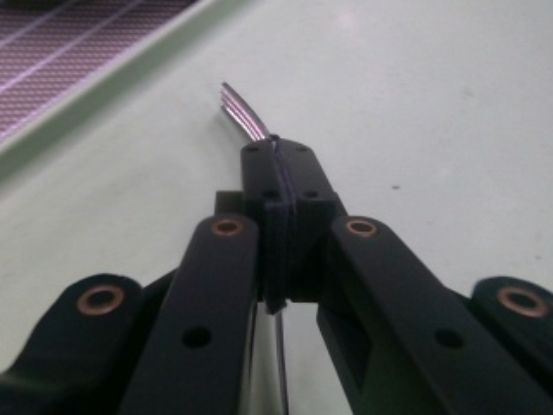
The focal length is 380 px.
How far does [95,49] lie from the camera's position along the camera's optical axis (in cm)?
12.3

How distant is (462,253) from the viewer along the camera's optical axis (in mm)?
149

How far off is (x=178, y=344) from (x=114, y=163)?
0.08 meters

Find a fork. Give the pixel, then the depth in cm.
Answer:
[242, 109], 13.1 cm

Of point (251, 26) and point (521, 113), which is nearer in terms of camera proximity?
point (251, 26)

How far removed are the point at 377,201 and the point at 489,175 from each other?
0.05 meters

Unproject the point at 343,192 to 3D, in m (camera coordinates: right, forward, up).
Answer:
(0.024, 0.139, 0.005)

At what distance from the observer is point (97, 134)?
11.6 cm

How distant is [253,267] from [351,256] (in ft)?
0.06

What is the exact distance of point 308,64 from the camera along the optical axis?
5.61 inches

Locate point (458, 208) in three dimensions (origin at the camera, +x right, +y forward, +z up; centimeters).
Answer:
(7.1, 15.2, 0.0)

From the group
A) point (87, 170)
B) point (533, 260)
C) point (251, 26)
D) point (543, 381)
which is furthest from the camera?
point (533, 260)

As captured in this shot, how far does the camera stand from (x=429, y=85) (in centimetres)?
15.8

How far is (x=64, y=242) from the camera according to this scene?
108 millimetres

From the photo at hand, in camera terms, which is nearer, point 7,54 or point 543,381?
point 543,381

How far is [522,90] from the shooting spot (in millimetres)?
173

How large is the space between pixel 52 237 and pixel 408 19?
0.16 metres

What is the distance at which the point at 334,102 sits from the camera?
143 millimetres
